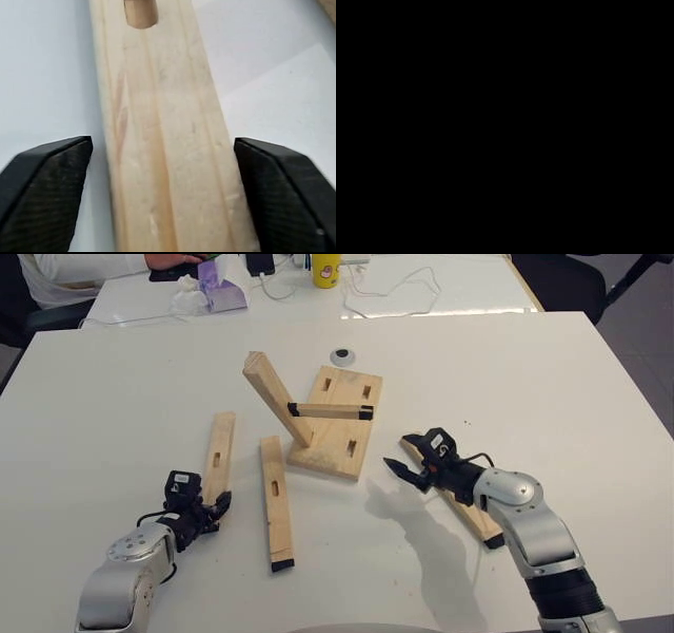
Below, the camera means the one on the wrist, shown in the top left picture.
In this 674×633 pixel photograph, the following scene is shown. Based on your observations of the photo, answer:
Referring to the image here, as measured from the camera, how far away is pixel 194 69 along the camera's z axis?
0.092 meters

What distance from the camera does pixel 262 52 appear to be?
0.123 m

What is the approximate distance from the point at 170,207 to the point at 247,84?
6.9cm

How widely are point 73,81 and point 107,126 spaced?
39 millimetres

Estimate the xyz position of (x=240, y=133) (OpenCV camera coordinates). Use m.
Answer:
(0.031, 0.003, 0.108)

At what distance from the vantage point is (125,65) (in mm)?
91

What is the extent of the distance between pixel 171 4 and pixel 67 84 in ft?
0.179

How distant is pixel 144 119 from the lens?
0.085m

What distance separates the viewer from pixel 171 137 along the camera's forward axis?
0.083 m

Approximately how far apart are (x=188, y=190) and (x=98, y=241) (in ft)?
0.131

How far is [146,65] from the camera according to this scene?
91 mm

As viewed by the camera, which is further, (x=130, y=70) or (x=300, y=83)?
(x=300, y=83)

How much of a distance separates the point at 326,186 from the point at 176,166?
0.129ft

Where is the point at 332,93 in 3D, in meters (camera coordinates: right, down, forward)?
(0.073, -0.014, 0.116)

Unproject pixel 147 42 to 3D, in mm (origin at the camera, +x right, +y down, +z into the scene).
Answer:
(-8, -31, 95)

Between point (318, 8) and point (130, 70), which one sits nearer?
point (130, 70)

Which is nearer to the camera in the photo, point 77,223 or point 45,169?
point 45,169

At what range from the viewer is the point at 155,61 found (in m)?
0.092

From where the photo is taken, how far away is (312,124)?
0.362 feet

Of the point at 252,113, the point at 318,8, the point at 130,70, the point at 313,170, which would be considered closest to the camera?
the point at 313,170

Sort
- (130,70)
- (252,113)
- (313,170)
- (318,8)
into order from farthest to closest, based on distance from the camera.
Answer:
1. (318,8)
2. (252,113)
3. (130,70)
4. (313,170)

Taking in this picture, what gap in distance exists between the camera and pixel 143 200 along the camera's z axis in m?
0.075
